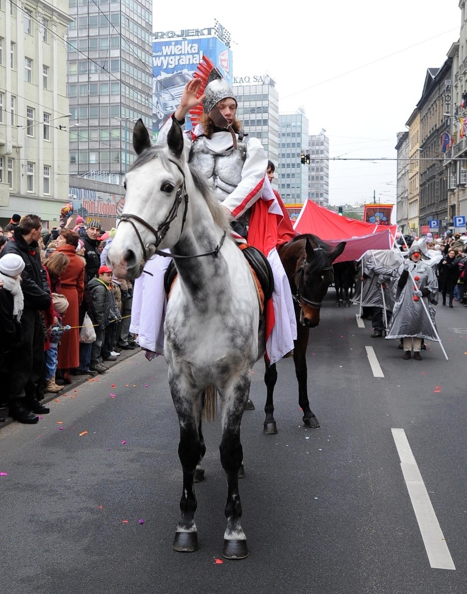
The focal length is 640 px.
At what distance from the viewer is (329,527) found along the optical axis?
439 centimetres

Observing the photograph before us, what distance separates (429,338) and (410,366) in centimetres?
122

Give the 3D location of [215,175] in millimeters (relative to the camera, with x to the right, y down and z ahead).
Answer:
(-146, -962, 5098)

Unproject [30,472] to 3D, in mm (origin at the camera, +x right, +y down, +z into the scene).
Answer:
(-1736, 1499, 5484)

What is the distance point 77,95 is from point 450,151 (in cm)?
4495

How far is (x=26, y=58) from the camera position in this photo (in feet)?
133

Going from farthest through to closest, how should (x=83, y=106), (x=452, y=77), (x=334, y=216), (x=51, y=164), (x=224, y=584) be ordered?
(x=83, y=106) > (x=452, y=77) > (x=51, y=164) > (x=334, y=216) > (x=224, y=584)

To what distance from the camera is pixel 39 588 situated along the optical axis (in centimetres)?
358

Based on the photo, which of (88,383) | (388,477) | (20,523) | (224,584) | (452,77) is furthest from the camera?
(452,77)

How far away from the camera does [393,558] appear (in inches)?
155

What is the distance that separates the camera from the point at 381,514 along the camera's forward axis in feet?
15.1

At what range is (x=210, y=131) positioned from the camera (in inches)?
200

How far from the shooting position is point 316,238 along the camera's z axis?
24.2 feet

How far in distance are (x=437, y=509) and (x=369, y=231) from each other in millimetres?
11181

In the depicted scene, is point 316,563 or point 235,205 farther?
point 235,205

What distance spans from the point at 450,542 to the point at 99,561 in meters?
2.25

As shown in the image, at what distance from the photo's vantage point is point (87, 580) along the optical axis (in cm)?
366

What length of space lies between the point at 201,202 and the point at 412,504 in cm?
276

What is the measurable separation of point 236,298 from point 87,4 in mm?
82775

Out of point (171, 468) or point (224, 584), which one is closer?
point (224, 584)

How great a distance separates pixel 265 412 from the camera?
732 cm

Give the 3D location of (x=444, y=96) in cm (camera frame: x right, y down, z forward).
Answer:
(2254, -2140, 6862)

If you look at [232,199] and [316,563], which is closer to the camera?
[316,563]
